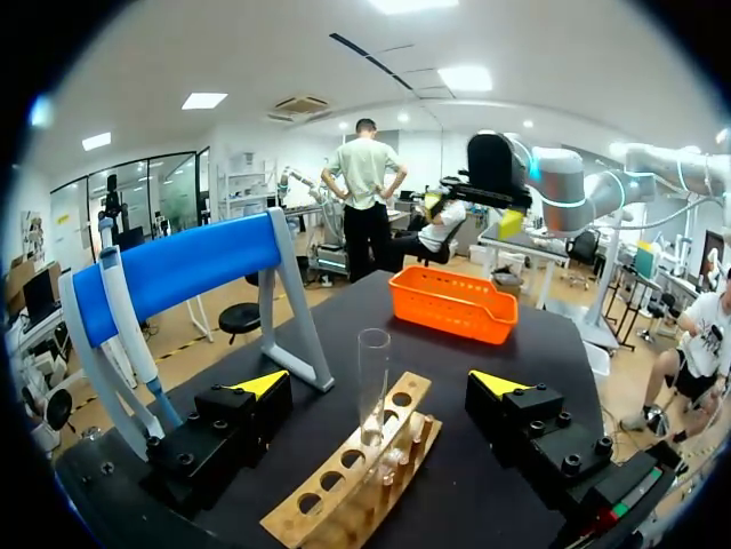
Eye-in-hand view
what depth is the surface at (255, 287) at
about 99.9 in
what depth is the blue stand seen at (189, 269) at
about 7.6 in
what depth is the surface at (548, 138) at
about 128.8 in
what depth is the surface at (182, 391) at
about 11.6 in
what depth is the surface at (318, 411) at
about 12.4 in
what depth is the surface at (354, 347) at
about 18.2 in
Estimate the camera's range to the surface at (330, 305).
about 24.0 in
